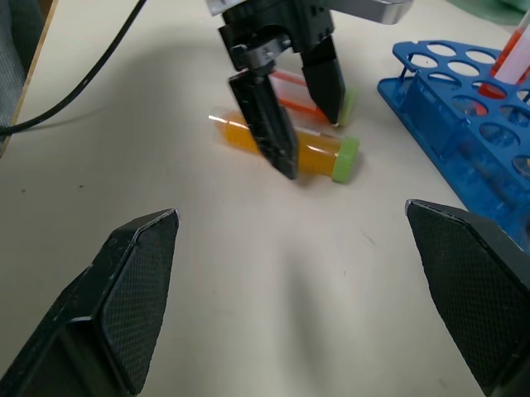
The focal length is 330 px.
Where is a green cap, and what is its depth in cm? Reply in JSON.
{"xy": [349, 149], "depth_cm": 22.4}
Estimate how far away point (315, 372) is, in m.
0.16
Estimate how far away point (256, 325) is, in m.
0.17
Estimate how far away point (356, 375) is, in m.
0.16
